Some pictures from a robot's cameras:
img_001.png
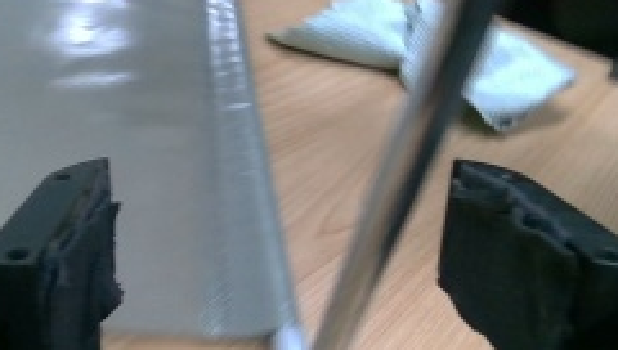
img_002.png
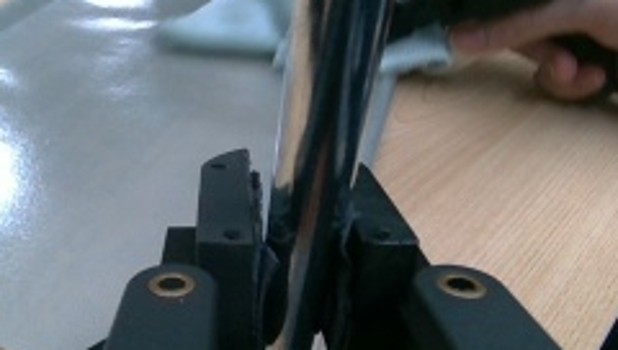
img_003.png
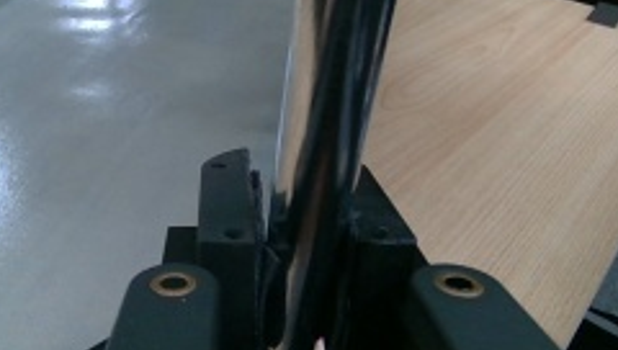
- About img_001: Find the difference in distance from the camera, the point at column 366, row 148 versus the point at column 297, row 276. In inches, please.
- Depth difference is 3.3 inches.
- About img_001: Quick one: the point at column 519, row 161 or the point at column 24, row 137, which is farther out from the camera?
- I'd go with the point at column 519, row 161.
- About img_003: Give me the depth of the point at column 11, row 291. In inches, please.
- About 7.3 inches.
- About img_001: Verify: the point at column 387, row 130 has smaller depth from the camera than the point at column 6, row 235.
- no
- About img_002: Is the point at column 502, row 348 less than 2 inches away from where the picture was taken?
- no
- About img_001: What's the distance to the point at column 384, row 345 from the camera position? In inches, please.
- About 7.8 inches.
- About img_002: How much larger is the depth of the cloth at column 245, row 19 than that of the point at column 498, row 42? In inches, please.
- Around 2.5 inches, I think.
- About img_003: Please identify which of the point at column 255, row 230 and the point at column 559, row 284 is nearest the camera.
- Closer: the point at column 255, row 230
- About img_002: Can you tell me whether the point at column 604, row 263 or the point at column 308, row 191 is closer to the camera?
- The point at column 308, row 191 sits closer.
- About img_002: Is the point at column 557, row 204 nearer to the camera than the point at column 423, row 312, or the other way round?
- Looks like the point at column 423, row 312.
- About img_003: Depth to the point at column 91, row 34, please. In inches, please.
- It's about 13.8 inches away.
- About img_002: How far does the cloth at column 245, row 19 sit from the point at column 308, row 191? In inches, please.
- They're about 12.4 inches apart.
